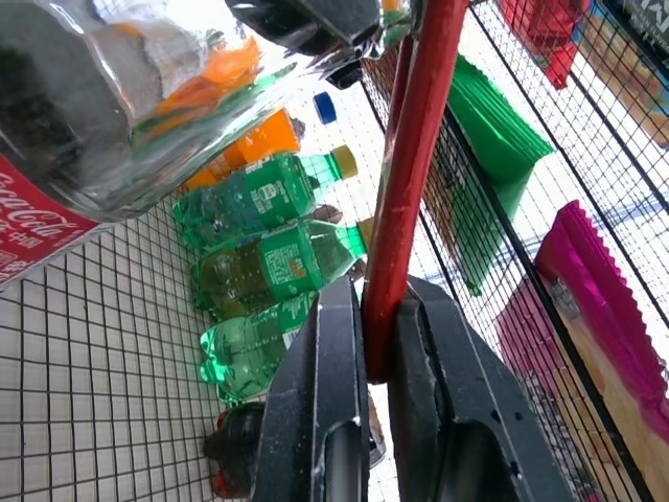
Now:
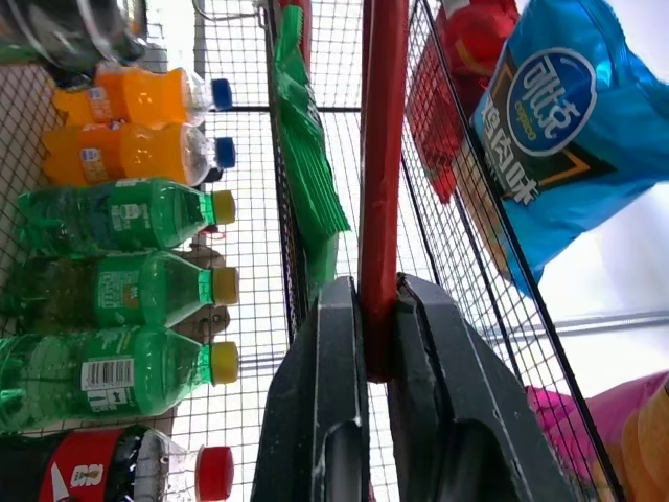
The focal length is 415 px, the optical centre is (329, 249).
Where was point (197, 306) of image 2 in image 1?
[350, 263]
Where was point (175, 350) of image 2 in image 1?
hidden
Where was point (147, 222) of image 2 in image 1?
[286, 196]
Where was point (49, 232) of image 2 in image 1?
[206, 230]
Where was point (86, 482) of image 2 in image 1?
hidden
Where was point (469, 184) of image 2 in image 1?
[609, 58]
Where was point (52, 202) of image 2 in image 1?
[199, 204]
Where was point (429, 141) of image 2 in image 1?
[537, 24]
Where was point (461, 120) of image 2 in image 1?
out of view
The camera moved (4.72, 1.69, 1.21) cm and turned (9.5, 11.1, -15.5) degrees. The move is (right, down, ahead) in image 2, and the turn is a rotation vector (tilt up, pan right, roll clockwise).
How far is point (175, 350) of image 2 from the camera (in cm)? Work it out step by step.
Same point in image 1: hidden, so can't triangulate
Depth ~ 28.8 cm
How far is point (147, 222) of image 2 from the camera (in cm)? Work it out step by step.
Same point in image 1: (286, 196)
Lens distortion: small
Corrected for the turn = (286, 196) rotated by (-9.5, -11.1, 15.5) degrees = (211, 243)
Parallax in x = 211 - 147 = 64 px
Pixels from centre = 211 - 329 = -118 px
Depth = (focal length * move right - pixels from centre * move ahead) / parallax = (415 * 4.72 - (-118) * 1.21) / 64 = (1958.8 - (-142.78)) / 64 = 2101.58 / 64 = 32.8 cm
